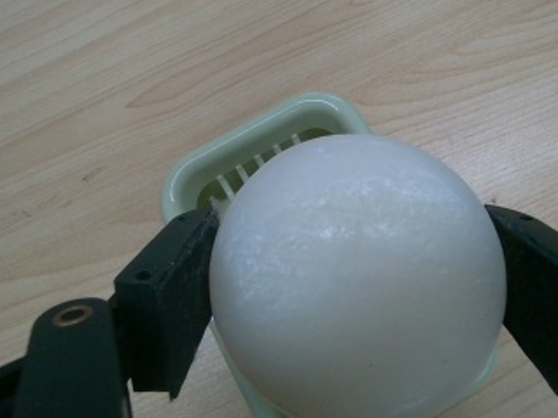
- depth at the pale green slotted holder at column 230, row 168: 155 mm
- range to the white egg at column 354, row 280: 68 mm
- camera range gap the spot at pixel column 25, row 70 over the spot at pixel column 392, row 399: 142 mm
- estimated 3D distance, the white egg at column 354, row 280 to the spot at pixel column 324, row 228: 11 mm
- the spot at pixel column 324, row 228 depth (from camera): 71 mm
- the spot at pixel column 369, row 263 distance from lens: 68 mm
- the spot at pixel column 25, row 275 depth value: 183 mm
